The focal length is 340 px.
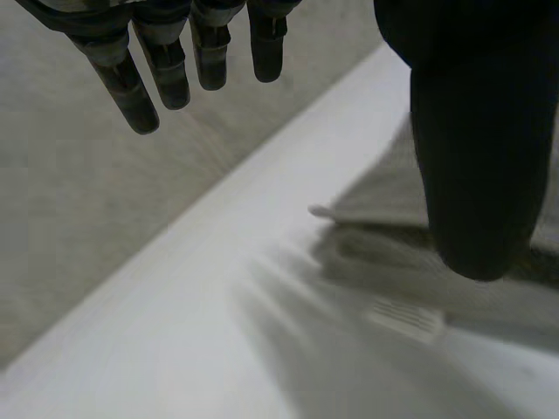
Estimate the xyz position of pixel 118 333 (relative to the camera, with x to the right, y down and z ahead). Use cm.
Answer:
(-22.3, 16.8, 46.9)

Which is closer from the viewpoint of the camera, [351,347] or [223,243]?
[351,347]

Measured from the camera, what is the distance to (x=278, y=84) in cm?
69.9

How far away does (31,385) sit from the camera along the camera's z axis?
0.486m

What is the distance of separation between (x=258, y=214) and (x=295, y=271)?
0.486 ft

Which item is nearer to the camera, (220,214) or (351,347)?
(351,347)

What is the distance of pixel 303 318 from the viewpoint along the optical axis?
0.352 meters

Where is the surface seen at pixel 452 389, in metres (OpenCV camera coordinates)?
(0.126, 0.130, 0.249)

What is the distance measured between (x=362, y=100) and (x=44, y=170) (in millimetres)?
559

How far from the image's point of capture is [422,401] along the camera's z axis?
0.251 m

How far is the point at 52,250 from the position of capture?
581 millimetres

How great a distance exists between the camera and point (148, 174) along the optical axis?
62.5 cm

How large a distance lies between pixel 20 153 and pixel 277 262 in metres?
0.452

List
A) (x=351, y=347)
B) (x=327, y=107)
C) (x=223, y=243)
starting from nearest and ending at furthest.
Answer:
(x=351, y=347)
(x=223, y=243)
(x=327, y=107)

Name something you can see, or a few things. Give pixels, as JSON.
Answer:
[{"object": "small pale label", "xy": [403, 317]}]

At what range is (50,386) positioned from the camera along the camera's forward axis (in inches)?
18.19

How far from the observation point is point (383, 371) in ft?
0.917

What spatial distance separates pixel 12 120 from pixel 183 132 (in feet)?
0.856
